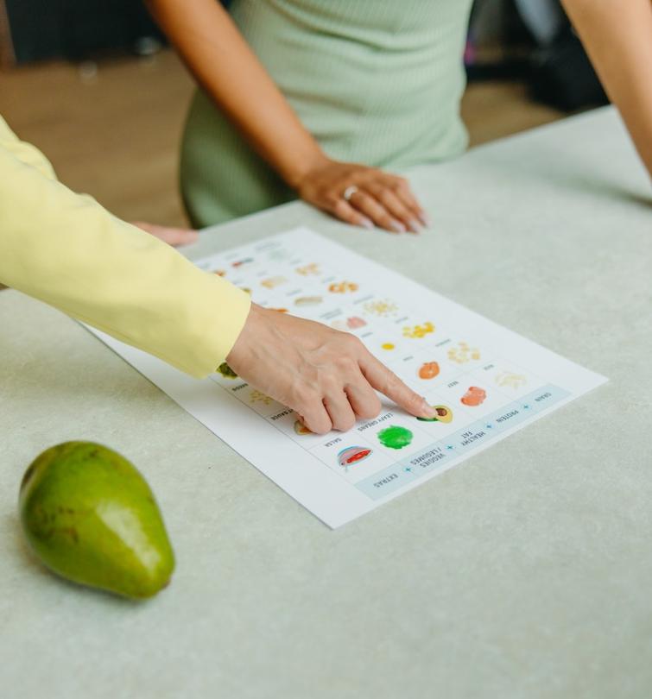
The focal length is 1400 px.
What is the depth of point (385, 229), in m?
1.317
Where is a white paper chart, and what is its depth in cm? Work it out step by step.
Position in the image: (396, 335)
Edges: (96, 331), (600, 383)
Span in the image = √((600 - 96)² + (383 - 331)²) = 507 px
Actual span ≈ 38.0 cm
Depth = focal length × actual span / span in the image = 1400 × 38.0 / 507 = 104.9 cm
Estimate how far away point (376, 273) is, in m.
1.227
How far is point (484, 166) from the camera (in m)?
1.464
